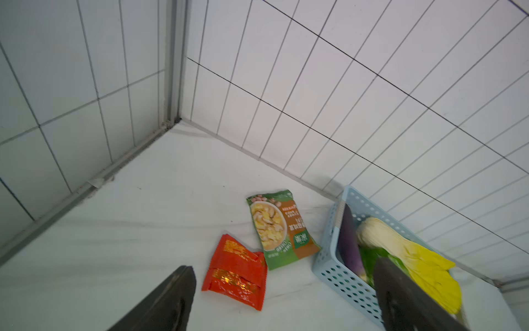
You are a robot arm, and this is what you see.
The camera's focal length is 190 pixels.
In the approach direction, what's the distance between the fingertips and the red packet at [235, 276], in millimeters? I'd say 119 millimeters.
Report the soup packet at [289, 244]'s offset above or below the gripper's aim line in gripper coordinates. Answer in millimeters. Move 208 millimeters down.
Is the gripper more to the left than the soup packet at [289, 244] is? yes
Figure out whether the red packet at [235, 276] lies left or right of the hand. Pretty sure it's left.
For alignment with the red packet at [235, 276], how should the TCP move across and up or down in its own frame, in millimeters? It's 54 millimeters left and 181 millimeters down.
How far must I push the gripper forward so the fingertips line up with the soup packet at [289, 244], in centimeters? Still 20.1 centimeters.
